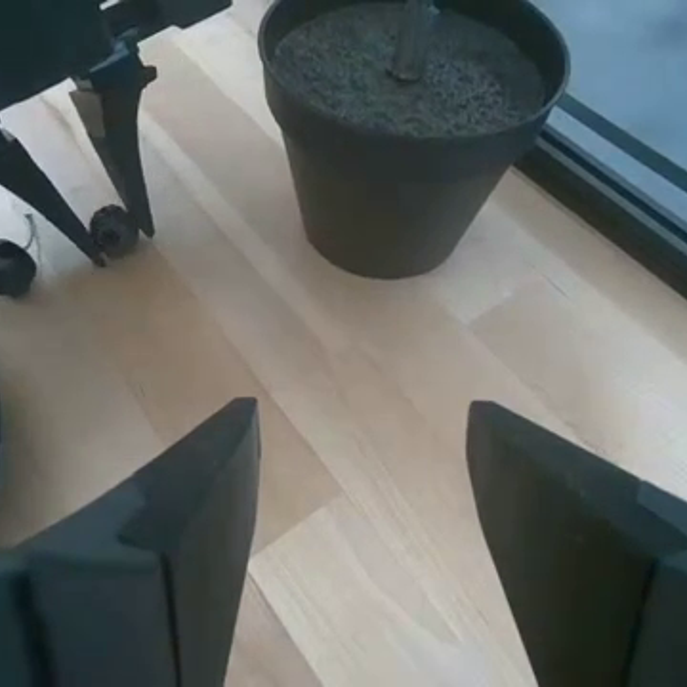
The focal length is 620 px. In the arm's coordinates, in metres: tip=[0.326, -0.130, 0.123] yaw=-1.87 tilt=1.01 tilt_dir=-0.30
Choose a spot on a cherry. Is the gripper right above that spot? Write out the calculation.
Cherry: at (6, 266)
Going straight down, the gripper lands at: (333, 631)
Error right in the picture ≈ -0.147 m
Error up in the picture ≈ 0.147 m
Picture right, in the arm's axes = (cos(yaw), sin(yaw)) = (cos(-1.87), sin(-1.87)) = (-0.295, -0.956)
Picture up, in the arm's axes = (-sin(yaw), cos(yaw)) = (0.956, -0.295)
Move = error right · picture right + error up · picture up = -0.147 · (-0.295, -0.956) + 0.147 · (0.956, -0.295) = (0.184, 0.097) m
New position = tip + move = (0.326, -0.130) + (0.184, 0.097) = (0.510, -0.033) m
Length of the move = √(0.184² + 0.097²) = 0.208 m
Lined up (within 0.02 m)? 0.208 ≥ 0.02, so no
